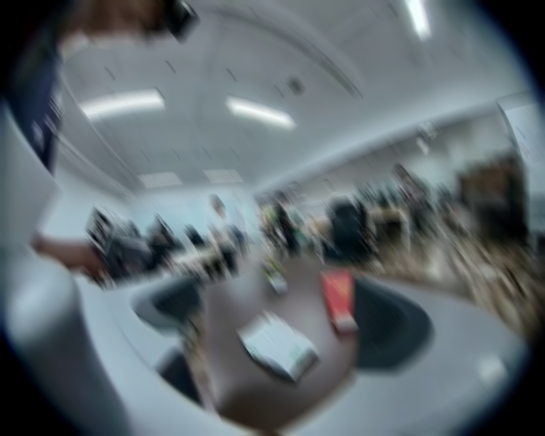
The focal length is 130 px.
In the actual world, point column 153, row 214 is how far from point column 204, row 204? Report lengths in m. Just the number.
2.2
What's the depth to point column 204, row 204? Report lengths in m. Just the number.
5.3
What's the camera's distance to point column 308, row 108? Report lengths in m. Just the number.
2.6
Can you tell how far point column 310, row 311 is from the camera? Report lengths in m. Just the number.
0.4
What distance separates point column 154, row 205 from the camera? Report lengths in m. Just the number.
4.2
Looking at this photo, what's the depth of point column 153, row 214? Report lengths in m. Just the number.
4.2
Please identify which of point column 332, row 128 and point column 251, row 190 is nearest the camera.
point column 332, row 128
